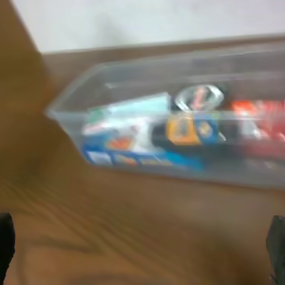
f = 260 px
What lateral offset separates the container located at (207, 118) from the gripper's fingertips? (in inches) Right 2.3 inches
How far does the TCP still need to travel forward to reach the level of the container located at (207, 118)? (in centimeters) Roughly 14.5 centimeters
